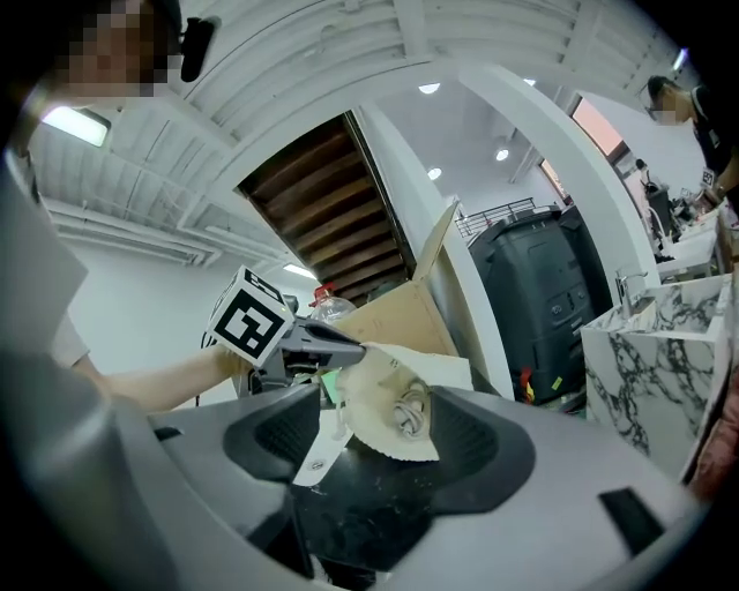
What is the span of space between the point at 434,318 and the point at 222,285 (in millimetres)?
3007

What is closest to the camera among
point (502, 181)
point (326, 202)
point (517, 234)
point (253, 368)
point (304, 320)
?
point (253, 368)

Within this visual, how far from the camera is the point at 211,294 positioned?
6.511ft

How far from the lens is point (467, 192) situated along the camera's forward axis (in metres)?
5.084

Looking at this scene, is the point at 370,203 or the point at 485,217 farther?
the point at 485,217

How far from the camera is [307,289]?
13.959ft

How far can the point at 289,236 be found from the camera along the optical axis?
6.349ft

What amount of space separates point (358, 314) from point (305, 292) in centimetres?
392.3

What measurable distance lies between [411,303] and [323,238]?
1.818 metres

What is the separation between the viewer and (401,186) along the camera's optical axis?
1.097 m

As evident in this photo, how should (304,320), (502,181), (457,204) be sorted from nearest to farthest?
(304,320)
(457,204)
(502,181)

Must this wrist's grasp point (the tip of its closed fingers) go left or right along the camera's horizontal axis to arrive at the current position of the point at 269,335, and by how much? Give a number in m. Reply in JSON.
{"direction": "left", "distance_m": 0.092}

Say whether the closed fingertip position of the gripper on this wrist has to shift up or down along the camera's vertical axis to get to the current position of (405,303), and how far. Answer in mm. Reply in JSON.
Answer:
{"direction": "up", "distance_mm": 44}

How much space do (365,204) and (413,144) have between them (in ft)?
12.376

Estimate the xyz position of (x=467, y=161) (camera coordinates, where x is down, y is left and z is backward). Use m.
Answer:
(-4.564, -3.071, -4.415)

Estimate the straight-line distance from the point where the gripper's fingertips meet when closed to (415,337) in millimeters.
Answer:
427

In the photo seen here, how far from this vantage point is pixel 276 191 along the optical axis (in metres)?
1.529

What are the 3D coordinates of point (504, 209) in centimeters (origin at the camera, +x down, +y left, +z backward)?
(-314.4, -453.1, -481.9)

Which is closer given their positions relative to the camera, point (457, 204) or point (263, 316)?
point (263, 316)

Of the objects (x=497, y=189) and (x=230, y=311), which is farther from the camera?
(x=497, y=189)

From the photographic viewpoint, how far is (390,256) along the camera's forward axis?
7.756 feet

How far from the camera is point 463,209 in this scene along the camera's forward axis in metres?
5.211

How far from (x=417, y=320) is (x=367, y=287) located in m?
2.183

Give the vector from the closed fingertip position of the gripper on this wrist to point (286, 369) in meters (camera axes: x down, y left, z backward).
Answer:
(0.029, 0.094, -0.077)

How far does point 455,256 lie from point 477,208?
6258 millimetres

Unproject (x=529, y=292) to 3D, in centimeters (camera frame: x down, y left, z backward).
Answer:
(-3.4, -71.5, -64.3)

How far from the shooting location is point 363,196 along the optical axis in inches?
67.35
